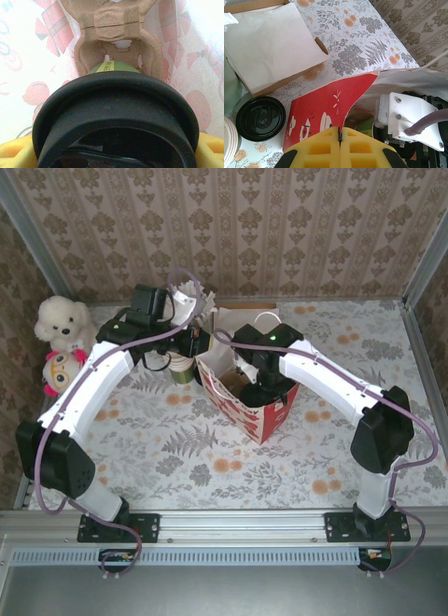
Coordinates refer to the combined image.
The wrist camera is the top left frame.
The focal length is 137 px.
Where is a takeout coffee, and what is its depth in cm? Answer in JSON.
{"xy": [115, 116], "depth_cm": 5.1}
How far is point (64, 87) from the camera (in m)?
0.063
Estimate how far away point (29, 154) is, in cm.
6.5
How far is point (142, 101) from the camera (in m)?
0.060
